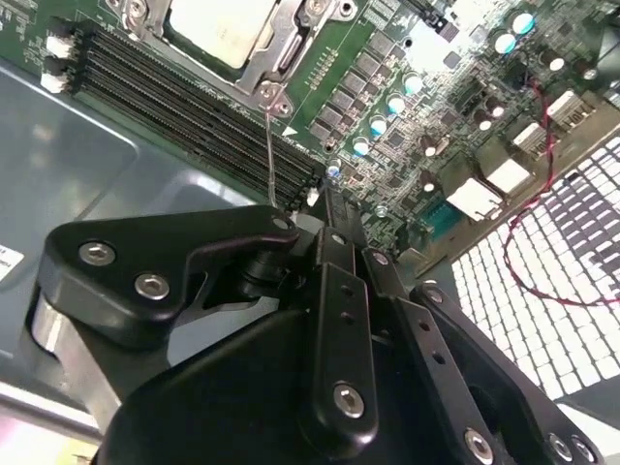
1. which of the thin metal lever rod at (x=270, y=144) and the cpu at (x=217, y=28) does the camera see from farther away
the thin metal lever rod
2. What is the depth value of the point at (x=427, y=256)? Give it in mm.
around 227 mm
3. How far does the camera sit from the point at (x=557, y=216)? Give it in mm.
around 163 mm
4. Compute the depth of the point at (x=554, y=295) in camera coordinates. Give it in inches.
around 5.7 in
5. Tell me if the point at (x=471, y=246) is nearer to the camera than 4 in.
no
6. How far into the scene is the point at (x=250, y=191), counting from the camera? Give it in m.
around 0.242 m
